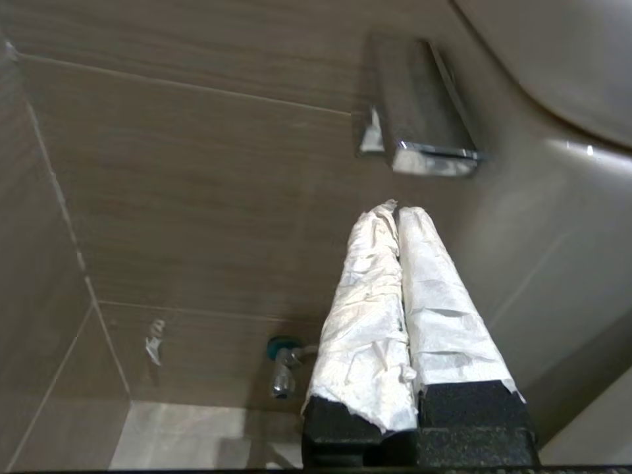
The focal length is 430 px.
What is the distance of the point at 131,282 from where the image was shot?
52.1 cm

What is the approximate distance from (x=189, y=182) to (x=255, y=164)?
0.069 meters

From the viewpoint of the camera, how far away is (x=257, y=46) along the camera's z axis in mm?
344

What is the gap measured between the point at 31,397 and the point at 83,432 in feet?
0.518

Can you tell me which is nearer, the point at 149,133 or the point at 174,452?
the point at 149,133

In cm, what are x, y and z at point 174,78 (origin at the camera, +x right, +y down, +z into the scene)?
(-11.5, -13.0, 36.2)

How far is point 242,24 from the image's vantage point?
334mm

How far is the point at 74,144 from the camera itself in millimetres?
402

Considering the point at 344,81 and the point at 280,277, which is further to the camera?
the point at 280,277

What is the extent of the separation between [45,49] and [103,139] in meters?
0.080

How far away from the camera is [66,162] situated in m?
0.414

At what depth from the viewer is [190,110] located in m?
0.381

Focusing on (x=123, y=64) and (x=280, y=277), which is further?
(x=280, y=277)

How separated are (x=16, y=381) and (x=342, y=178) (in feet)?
1.226

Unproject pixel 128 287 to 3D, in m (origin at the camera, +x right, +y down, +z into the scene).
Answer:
(-0.221, 0.060, 0.527)

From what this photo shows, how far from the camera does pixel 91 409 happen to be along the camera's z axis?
59.9 cm

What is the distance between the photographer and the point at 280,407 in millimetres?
755
